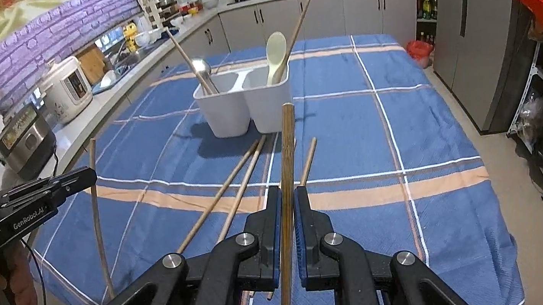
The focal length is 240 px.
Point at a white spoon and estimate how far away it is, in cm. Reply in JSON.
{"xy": [275, 46], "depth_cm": 36.1}
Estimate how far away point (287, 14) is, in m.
2.03
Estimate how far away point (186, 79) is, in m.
0.65
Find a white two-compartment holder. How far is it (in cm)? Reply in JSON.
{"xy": [243, 97], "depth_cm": 34.5}
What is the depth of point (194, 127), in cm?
45.0
